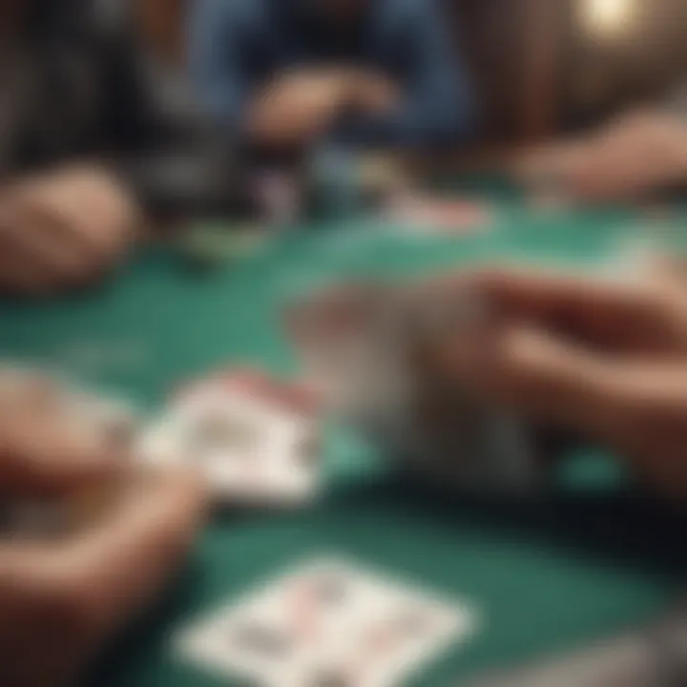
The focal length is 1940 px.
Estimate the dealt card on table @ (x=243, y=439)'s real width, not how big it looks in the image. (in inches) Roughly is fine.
3 in, roughly.

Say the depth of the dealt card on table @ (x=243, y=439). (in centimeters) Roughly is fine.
82 cm, roughly.

